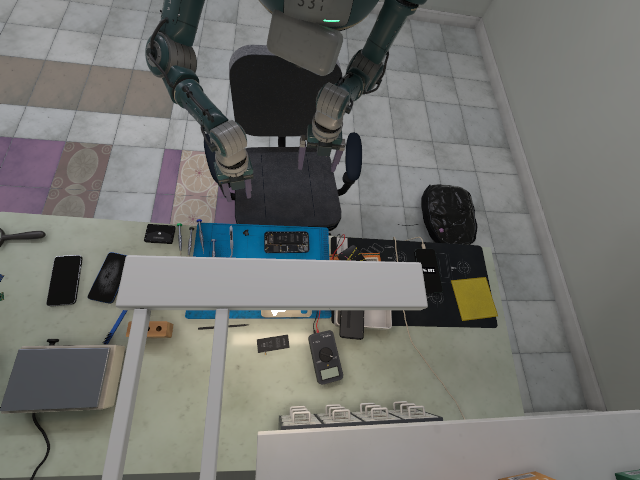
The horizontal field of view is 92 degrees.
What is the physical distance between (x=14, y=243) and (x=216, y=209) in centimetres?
100.2

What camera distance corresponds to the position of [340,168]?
2109mm

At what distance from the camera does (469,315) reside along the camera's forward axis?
1058mm

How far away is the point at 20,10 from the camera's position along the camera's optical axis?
218.3 centimetres

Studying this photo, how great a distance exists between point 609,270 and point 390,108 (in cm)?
171.2

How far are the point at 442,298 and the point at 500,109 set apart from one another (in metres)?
2.212

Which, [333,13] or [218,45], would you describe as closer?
[333,13]

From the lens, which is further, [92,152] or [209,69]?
[209,69]

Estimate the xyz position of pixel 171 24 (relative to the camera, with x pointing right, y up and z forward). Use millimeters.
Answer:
(-285, 414, 597)

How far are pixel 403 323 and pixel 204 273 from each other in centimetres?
76.6

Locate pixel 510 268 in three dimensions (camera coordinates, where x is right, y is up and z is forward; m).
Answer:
(1.242, -0.186, 2.027)

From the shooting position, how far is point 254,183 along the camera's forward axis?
1430mm

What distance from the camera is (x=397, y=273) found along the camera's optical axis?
46.2 cm

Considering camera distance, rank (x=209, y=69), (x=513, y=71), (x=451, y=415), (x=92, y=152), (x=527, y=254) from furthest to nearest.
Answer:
(x=513, y=71), (x=209, y=69), (x=527, y=254), (x=92, y=152), (x=451, y=415)

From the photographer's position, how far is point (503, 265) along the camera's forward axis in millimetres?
2027

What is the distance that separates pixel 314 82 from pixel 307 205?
50.6cm

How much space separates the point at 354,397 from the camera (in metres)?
0.912

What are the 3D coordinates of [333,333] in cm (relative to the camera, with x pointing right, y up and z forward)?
(4.1, -28.4, 94.3)

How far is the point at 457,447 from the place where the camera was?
0.503m

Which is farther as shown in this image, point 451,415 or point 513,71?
point 513,71

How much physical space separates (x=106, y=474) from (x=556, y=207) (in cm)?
248.8

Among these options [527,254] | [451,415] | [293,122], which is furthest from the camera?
[527,254]

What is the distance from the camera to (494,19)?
266.9 cm
